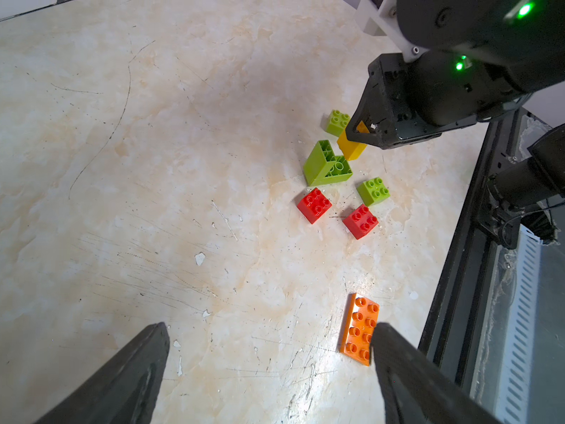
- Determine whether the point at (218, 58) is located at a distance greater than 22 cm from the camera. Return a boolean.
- true
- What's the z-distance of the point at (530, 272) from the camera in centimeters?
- approx. 39.5 cm
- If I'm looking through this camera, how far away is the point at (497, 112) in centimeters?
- approx. 17.0 cm
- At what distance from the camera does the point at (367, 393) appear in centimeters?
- approx. 26.4 cm
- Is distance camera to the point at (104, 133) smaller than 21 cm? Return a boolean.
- false
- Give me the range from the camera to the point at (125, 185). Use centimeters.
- approx. 27.1 cm
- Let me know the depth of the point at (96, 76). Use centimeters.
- approx. 31.5 cm
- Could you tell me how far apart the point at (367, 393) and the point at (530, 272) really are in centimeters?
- approx. 33.1 cm
